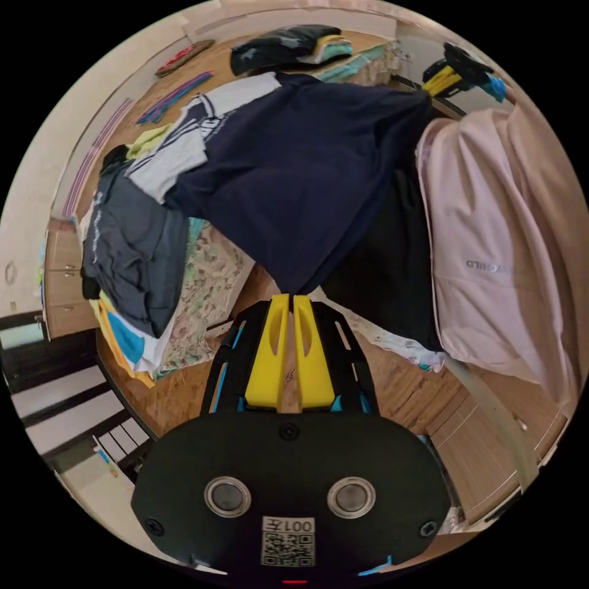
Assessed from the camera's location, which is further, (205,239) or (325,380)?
(205,239)

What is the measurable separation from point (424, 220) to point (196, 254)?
42.7 cm

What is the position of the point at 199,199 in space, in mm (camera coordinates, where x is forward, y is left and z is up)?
(271, 191, 192)

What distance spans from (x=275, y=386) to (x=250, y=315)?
1.89 inches

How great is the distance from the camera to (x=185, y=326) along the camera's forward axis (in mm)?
445

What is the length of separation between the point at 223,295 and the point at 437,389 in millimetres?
1220

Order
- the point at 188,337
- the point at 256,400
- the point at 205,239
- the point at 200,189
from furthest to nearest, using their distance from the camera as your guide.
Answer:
1. the point at 188,337
2. the point at 205,239
3. the point at 200,189
4. the point at 256,400

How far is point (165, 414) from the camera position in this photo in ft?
4.134

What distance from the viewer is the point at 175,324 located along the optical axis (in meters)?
0.399

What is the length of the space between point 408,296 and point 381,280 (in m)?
0.038

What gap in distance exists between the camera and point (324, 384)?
0.067 meters

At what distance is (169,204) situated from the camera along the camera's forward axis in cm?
26.9

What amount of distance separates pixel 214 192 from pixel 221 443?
14.74 inches

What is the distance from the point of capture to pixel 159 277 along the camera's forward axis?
0.320 meters

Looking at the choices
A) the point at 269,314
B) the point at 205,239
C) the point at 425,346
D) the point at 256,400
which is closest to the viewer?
the point at 256,400

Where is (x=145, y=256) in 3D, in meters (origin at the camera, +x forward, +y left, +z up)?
(0.291, 0.343, 0.095)

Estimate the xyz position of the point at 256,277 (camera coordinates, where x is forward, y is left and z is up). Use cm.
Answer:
(86.7, 21.5, 10.6)

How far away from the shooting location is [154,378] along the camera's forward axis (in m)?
0.412

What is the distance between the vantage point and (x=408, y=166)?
0.156 meters

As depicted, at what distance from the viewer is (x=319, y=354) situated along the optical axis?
0.080 m

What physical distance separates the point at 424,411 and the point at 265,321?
4.075ft

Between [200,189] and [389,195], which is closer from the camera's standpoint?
[389,195]

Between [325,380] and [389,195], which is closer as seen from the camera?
[325,380]
